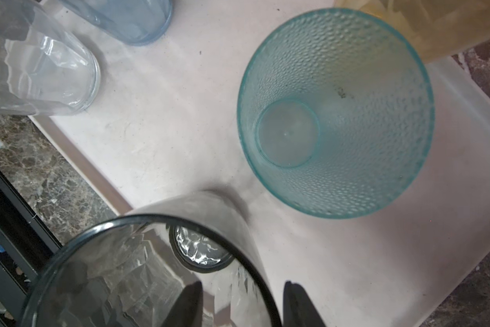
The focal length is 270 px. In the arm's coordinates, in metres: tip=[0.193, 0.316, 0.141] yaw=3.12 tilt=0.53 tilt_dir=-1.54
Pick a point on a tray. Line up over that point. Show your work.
Tray: at (177, 132)
Where the gripper would land: (241, 223)
Offset right in the image ≈ -0.054 m
Offset up in the image ≈ 0.070 m
Image right, in the arm's axes = (cos(yaw), sin(yaw)) = (cos(3.12), sin(3.12)) = (-1.000, 0.022)
Image up, in the arm's axes = (-sin(yaw), cos(yaw)) = (-0.022, -1.000)
Move = offset right * image right + offset up * image up = -0.054 * (-1.000, 0.022) + 0.070 * (-0.022, -1.000) = (0.052, -0.071) m
Target = tip + move = (0.193, 0.316) + (0.052, -0.071) = (0.245, 0.245) m
Distance to move = sqrt(0.052^2 + (-0.071)^2) = 0.088 m
Already lined up (within 0.02 m)? 0.088 >= 0.02, so no
